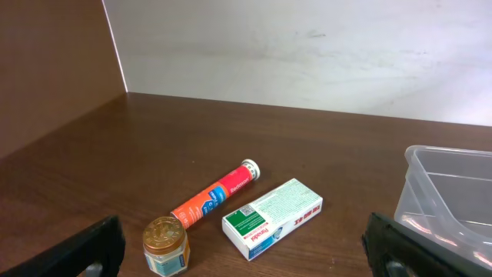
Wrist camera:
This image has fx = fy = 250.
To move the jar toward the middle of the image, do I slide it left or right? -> right
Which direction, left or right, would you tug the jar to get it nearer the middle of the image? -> right
